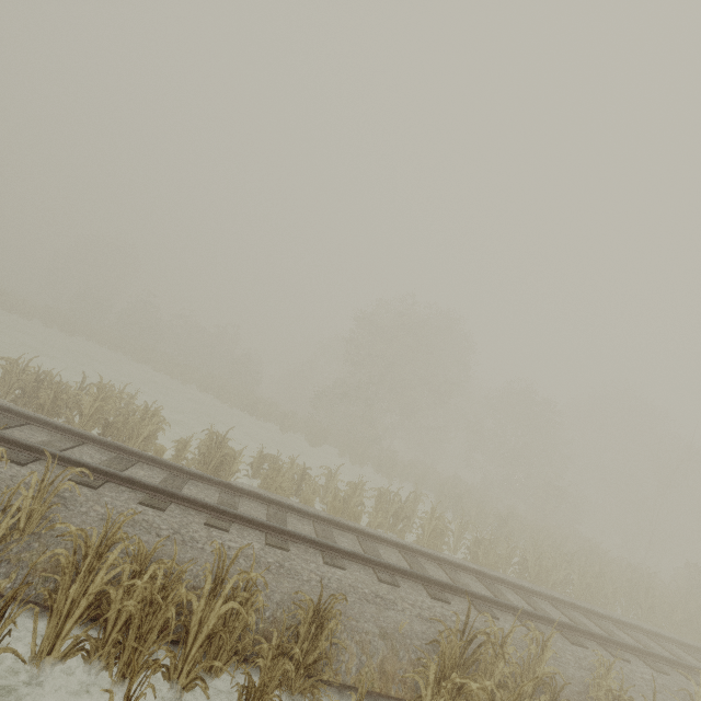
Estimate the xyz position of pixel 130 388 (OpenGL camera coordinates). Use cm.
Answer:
(-1425, -245, -2275)

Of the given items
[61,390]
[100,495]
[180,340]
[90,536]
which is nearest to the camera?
[90,536]

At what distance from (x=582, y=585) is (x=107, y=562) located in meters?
15.6

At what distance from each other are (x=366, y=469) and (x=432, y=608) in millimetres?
19261

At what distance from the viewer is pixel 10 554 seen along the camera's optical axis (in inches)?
180

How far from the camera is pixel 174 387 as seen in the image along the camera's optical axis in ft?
97.2

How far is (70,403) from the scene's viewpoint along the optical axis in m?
11.1

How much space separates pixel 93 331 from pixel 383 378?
28.8 metres

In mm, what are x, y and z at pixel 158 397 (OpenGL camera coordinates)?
(-12871, -3117, -23469)

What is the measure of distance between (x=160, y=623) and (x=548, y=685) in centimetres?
605

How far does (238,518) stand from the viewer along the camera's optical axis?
7.10 metres

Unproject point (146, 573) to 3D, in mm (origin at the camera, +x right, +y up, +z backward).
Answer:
(-2513, -2742, -4312)

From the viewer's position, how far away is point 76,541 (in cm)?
397

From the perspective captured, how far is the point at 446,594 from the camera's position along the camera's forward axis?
7859 millimetres

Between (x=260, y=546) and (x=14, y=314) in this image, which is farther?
(x=14, y=314)

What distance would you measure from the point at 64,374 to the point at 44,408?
11746mm

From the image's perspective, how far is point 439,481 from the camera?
24531mm

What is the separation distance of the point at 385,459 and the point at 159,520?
66.4ft

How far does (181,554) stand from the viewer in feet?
18.5

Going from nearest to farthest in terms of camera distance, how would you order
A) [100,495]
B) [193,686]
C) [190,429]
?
[193,686] → [100,495] → [190,429]

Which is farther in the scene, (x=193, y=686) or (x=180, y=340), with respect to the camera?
(x=180, y=340)

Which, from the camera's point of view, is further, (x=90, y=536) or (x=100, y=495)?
(x=100, y=495)
